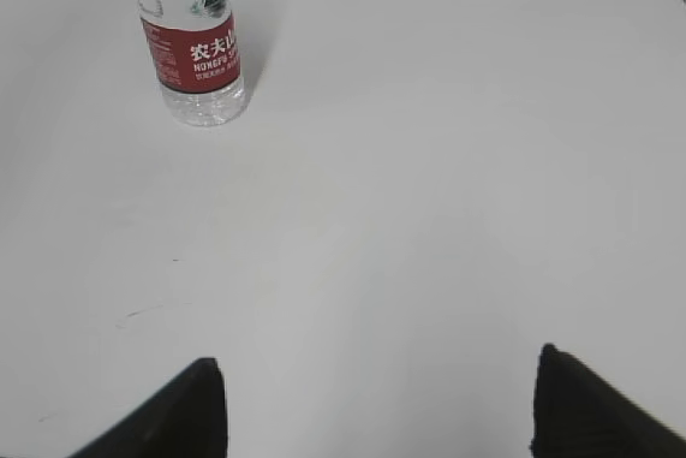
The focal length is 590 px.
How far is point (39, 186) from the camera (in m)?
0.418
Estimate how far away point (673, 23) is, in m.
0.624
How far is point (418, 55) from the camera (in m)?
0.552
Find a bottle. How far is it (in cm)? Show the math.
Location: (190, 33)
Edges: (155, 66), (238, 52)
Apparent size = √((238 - 155)² + (66 - 52)²) = 84 px
Real size ≈ 6.0 cm
Depth = focal length × real size / apparent size = 590 × 6.0 / 84 = 42.1 cm
